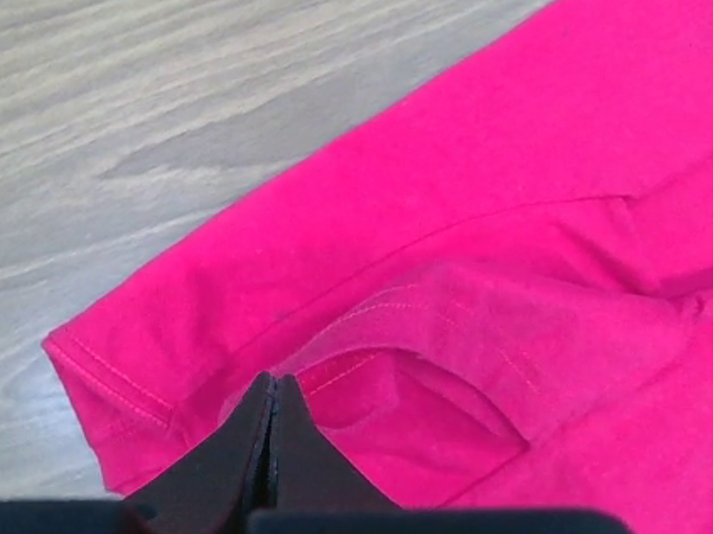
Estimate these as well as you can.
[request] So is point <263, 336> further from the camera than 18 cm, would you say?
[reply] Yes.
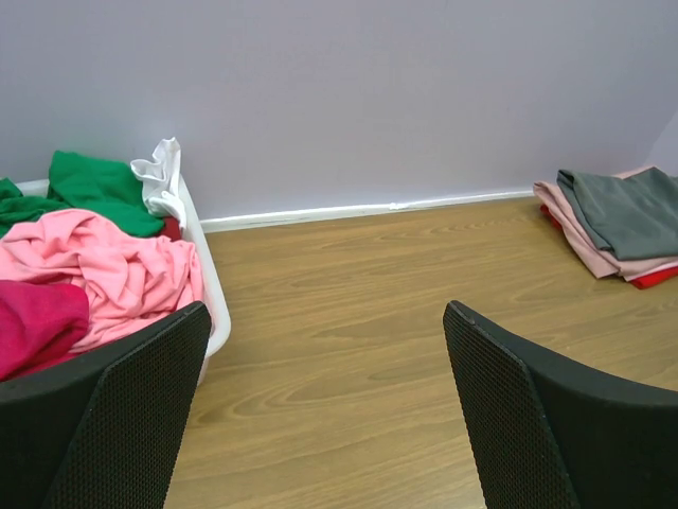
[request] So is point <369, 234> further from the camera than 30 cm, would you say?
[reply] Yes.
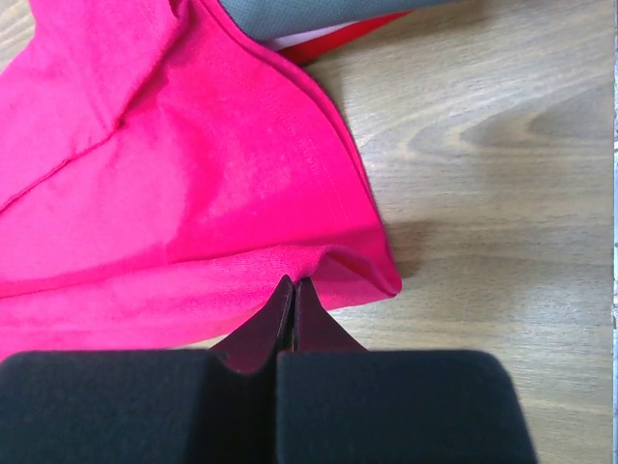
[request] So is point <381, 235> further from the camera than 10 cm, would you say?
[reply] Yes.
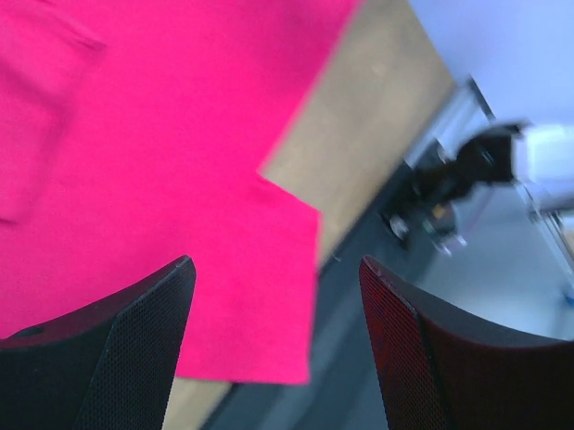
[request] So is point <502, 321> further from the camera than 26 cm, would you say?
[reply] Yes.
